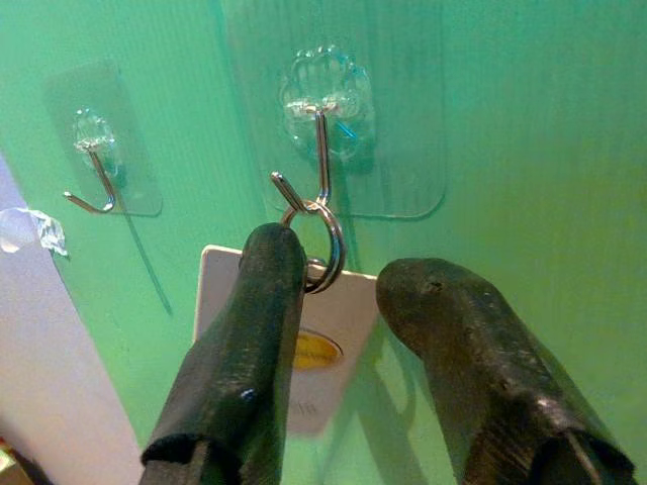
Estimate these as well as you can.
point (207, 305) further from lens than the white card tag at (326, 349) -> yes
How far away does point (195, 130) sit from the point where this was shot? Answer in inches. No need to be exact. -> about 5 in
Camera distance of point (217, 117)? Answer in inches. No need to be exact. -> about 5 in
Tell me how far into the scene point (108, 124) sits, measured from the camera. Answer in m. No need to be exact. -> about 0.15 m
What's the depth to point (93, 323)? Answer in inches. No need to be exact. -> about 10 in
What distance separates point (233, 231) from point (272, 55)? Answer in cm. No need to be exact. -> about 6 cm
